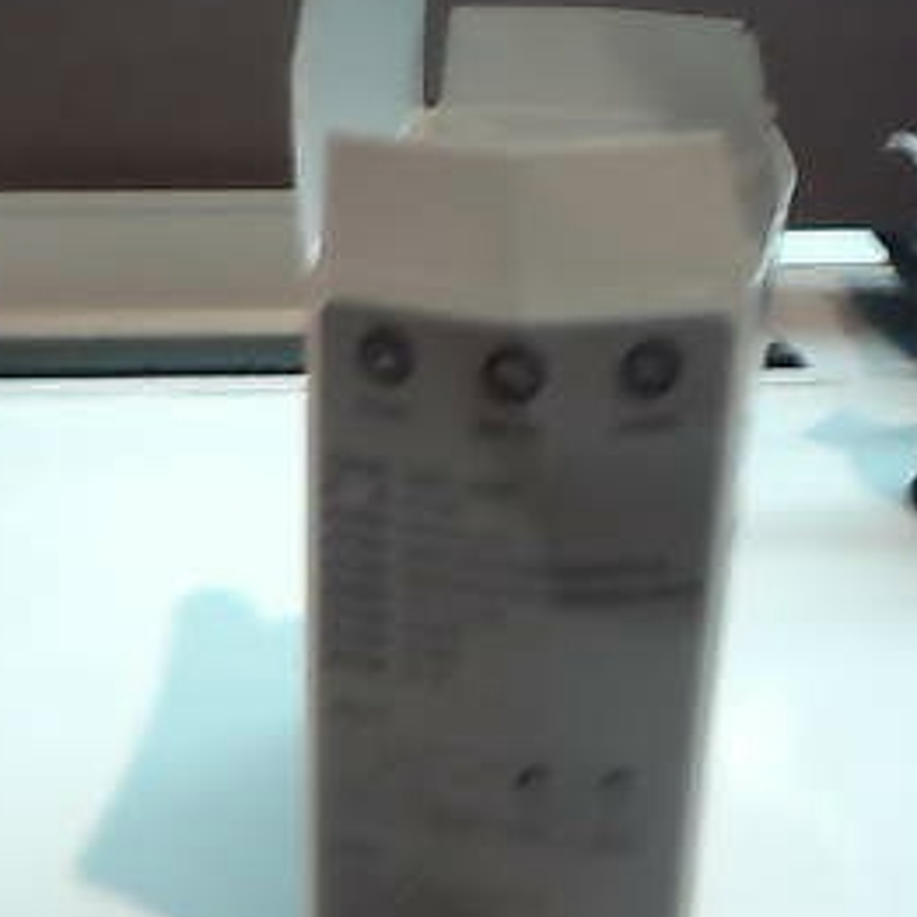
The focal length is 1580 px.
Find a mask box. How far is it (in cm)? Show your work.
Position in the image: (533, 554)
Endpoints: (310, 340), (744, 394)
Span in the image = √((744 - 310)² + (394 - 340)²) = 437 px
Real span ≈ 7.5 cm
Depth = focal length · real span / span in the image = 1580 · 7.5 / 437 = 27.1 cm
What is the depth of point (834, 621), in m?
0.49
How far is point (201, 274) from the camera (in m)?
0.74
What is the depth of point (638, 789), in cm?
30.4
